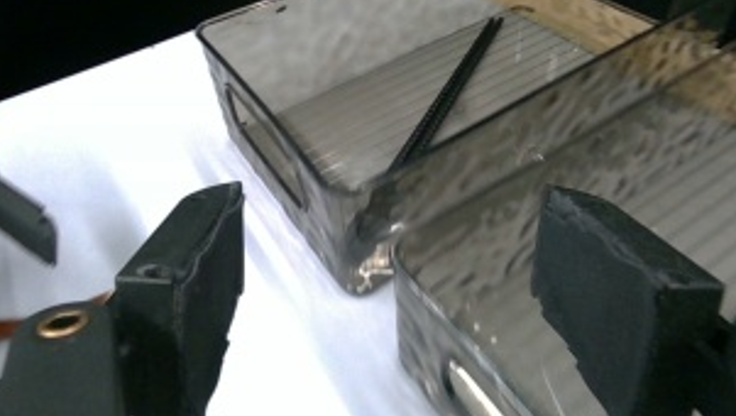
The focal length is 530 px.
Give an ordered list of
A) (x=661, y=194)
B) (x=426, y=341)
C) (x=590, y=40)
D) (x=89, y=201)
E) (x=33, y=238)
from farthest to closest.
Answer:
(x=590, y=40) > (x=89, y=201) > (x=661, y=194) > (x=33, y=238) > (x=426, y=341)

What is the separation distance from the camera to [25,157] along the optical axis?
1.118 ft

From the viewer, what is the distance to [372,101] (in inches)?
13.85

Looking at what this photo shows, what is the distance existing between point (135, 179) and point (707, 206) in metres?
0.319

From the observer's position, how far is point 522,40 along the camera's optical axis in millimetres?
387

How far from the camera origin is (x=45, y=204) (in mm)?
311

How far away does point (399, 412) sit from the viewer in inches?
8.68

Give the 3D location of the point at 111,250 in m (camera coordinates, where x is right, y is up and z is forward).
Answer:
(-0.141, -0.024, 0.285)

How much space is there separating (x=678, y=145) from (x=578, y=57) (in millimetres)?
115

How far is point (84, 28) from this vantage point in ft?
1.833

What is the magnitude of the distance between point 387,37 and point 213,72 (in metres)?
0.137

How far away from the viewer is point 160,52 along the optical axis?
1.363 feet

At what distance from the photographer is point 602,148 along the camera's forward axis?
23.0 cm

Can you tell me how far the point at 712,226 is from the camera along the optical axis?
0.271 m

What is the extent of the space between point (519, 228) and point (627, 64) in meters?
0.102

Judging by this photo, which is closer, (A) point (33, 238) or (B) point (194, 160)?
(A) point (33, 238)

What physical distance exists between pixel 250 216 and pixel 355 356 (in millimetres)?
103

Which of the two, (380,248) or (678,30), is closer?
(380,248)

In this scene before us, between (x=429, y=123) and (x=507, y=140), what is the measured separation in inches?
3.90

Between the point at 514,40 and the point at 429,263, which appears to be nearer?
the point at 429,263

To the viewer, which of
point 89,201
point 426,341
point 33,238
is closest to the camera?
point 426,341

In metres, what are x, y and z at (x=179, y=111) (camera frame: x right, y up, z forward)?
(-0.132, 0.068, 0.363)

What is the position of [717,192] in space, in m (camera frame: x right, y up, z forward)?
(0.181, 0.009, 0.285)
